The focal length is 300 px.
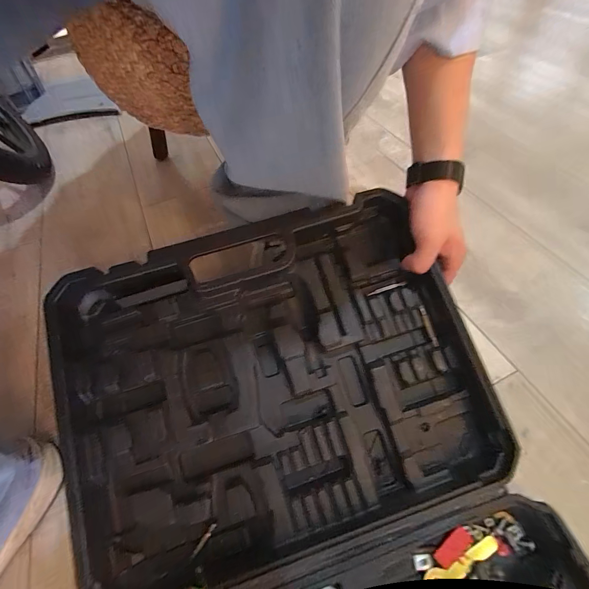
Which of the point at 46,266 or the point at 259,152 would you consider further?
the point at 46,266

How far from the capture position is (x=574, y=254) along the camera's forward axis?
1.631 feet

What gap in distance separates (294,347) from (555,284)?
42.8 cm

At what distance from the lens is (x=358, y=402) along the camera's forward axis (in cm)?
34.3

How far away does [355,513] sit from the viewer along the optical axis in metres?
0.297

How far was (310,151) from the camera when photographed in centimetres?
23.3

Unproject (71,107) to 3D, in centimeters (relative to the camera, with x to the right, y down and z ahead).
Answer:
(-78.1, -65.6, 106.9)

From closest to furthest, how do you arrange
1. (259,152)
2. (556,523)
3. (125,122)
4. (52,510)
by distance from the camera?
1. (259,152)
2. (556,523)
3. (52,510)
4. (125,122)

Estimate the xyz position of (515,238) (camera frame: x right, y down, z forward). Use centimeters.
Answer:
(38.1, -9.7, 52.6)

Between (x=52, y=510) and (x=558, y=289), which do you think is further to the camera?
(x=558, y=289)

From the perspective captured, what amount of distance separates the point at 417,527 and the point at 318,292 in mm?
248

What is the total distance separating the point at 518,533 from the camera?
0.972ft

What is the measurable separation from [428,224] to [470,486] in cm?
26.3

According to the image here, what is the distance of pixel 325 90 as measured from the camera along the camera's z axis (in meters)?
0.176

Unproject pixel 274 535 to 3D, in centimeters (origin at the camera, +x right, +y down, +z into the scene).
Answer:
(-1.9, 22.7, 28.7)

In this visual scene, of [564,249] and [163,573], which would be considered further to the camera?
[564,249]

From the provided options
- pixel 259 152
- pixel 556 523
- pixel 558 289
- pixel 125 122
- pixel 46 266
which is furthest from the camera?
pixel 125 122

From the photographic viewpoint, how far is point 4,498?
285 millimetres

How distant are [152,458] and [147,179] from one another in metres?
0.620

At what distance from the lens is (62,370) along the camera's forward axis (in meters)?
0.309

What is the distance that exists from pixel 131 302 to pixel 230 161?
19.1cm

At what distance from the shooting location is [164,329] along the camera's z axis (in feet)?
1.133

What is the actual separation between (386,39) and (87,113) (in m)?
1.153
